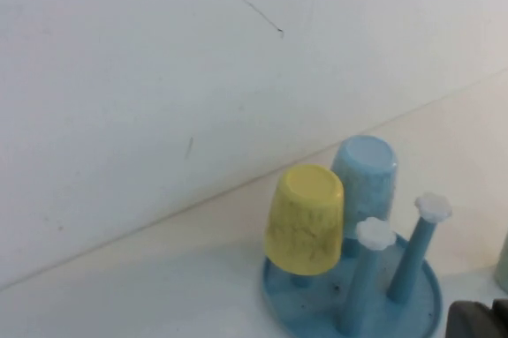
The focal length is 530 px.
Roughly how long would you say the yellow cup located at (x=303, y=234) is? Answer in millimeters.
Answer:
101 millimeters or so.
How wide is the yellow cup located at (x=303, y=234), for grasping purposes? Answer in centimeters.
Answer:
Probably around 6.8 centimeters.
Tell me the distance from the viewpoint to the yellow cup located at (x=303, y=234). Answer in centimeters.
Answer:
I'd say 46.5 centimeters.
